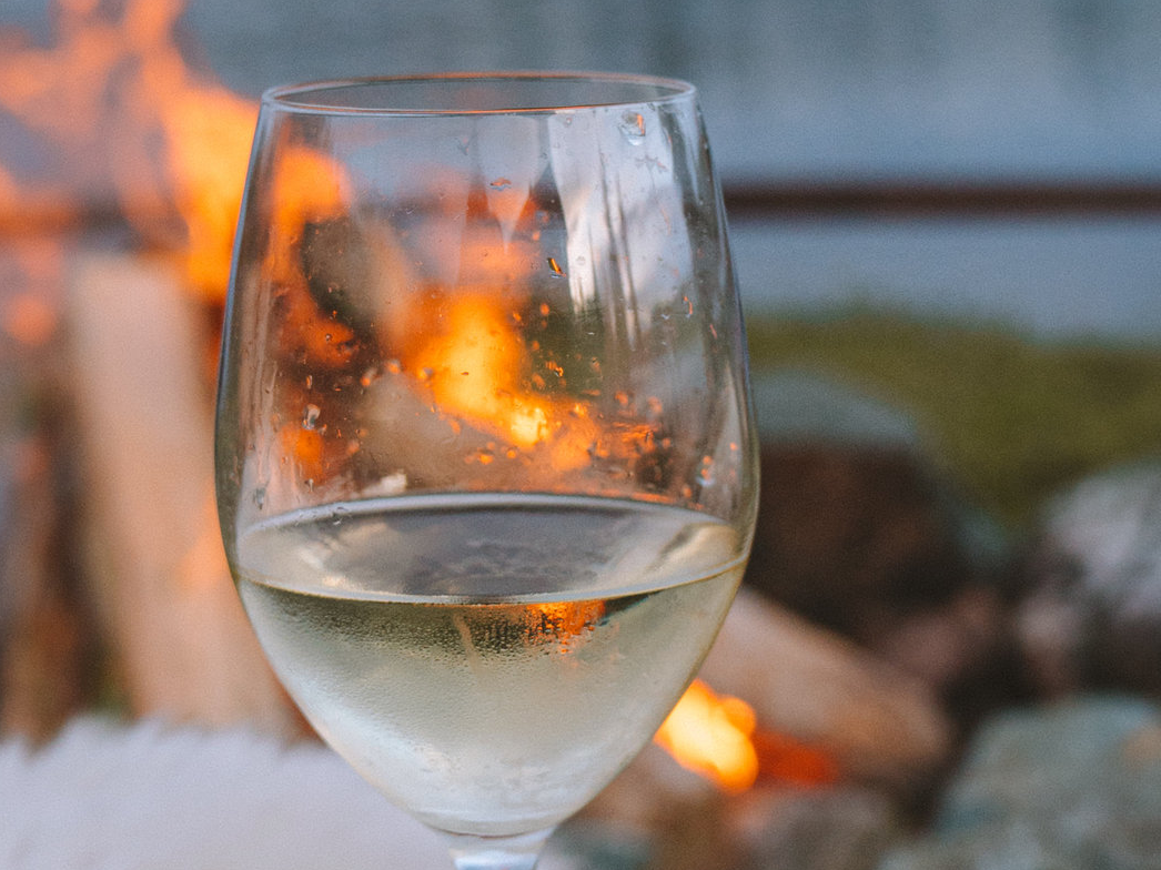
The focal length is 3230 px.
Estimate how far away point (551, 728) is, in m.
0.894
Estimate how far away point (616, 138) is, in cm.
90.1
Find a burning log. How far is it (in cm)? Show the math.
Position in the image: (159, 501)
Edge pixels: (111, 254), (204, 722)
Apparent span = √((204 − 111)² + (722 − 254)²) = 477 px
True span ≈ 30.3 cm
Distance from the camera = focal length × true span ÷ apparent span = 3230 × 30.3 ÷ 477 = 205.2 cm
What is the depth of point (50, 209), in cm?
258.5
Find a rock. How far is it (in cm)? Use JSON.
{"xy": [1120, 851], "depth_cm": 173.9}
